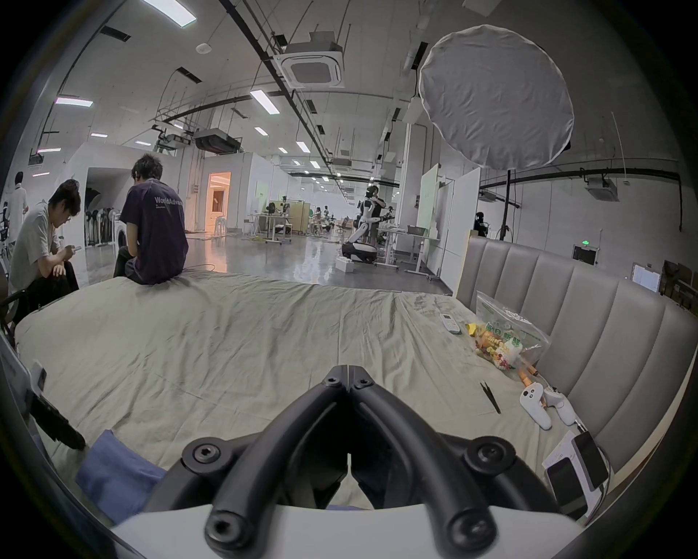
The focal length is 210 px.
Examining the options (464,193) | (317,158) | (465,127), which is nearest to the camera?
(465,127)

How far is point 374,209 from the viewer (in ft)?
12.803

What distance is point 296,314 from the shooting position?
2.247ft

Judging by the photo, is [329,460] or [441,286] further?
[441,286]

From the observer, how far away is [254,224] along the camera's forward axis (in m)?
6.296

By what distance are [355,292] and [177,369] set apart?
781 mm

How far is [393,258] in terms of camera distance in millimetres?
4472

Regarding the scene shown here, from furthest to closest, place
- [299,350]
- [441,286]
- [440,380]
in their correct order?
[441,286]
[299,350]
[440,380]

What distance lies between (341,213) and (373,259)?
3.464m

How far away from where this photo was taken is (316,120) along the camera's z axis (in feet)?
19.202

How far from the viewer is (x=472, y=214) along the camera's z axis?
88.99 inches

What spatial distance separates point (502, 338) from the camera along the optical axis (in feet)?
1.437

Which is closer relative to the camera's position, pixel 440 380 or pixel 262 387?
pixel 262 387

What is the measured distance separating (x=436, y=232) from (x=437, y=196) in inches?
29.11

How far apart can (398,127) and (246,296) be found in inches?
281.63

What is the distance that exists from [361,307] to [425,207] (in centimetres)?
376.7

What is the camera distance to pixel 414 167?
5198 mm

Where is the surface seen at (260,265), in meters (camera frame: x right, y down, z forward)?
(-1.490, -0.239, 3.268)

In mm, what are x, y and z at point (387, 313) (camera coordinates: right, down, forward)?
(146, 131, 778)

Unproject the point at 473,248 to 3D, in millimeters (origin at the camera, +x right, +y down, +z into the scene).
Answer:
(616, -153, 901)

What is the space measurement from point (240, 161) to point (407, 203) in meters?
5.692

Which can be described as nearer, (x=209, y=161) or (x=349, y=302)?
(x=349, y=302)

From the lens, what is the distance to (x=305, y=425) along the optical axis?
0.199 feet
